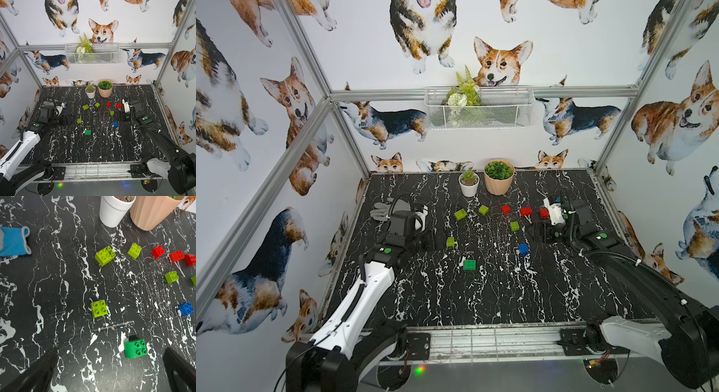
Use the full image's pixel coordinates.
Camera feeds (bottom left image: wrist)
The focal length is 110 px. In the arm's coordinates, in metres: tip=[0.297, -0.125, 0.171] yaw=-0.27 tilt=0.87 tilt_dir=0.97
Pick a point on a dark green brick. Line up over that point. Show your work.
Dark green brick: pixel (135, 348)
Spot straight below the gripper: (84, 341)
Error right in the picture ≈ 0.112 m
Error up in the picture ≈ -0.015 m
Picture right, in the arm's axes = (cos(yaw), sin(yaw)) = (cos(-0.27), sin(-0.27)) = (0.964, -0.267)
Picture up, in the arm's axes = (-sin(yaw), cos(yaw)) = (0.267, 0.964)
Move = error right × picture right + error up × picture up = 0.112 × (0.964, -0.267) + (-0.015) × (0.267, 0.964) = (0.104, -0.044) m
Target = tip + move = (0.297, -0.125) + (0.104, -0.044) = (0.401, -0.169) m
Distance to move = √(0.104² + (-0.044)²) = 0.113 m
Lined up before the move (within 0.02 m)? 0.113 ≥ 0.02, so no
